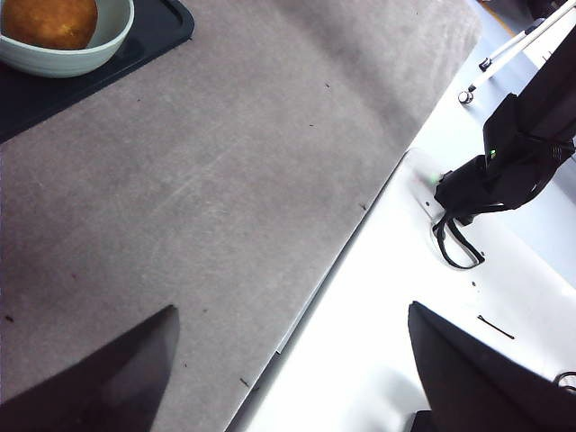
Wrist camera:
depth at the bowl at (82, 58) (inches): 11.6
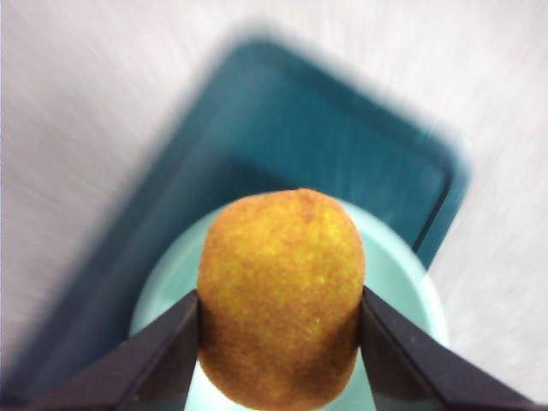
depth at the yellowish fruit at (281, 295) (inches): 4.2
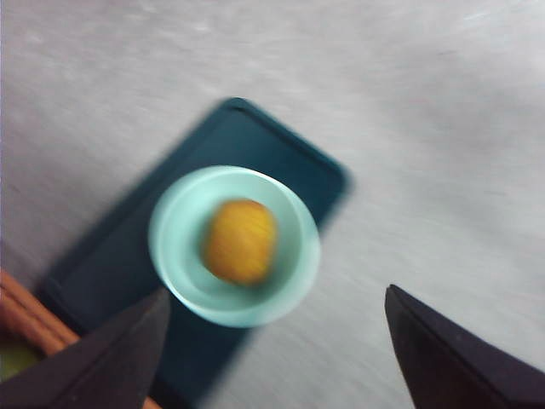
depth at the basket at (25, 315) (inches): 9.8
